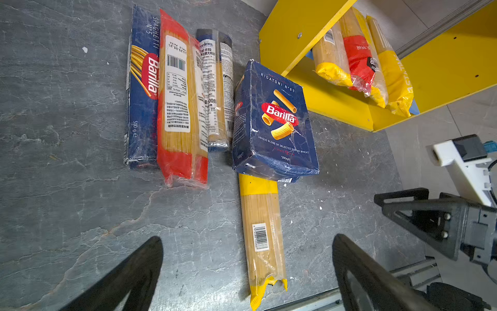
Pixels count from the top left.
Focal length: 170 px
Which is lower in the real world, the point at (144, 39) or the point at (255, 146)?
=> The point at (144, 39).
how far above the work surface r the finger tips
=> 8.3 inches.
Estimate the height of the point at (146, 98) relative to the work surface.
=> 1.6 inches.
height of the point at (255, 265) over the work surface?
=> 1.0 inches.
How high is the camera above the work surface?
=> 12.0 inches.
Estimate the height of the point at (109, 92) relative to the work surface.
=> 0.0 inches.
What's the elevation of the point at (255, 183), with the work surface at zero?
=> 1.1 inches.
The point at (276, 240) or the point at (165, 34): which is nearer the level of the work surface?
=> The point at (276, 240).
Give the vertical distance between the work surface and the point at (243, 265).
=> 0.0 inches.
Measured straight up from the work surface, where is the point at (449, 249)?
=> 8.3 inches.
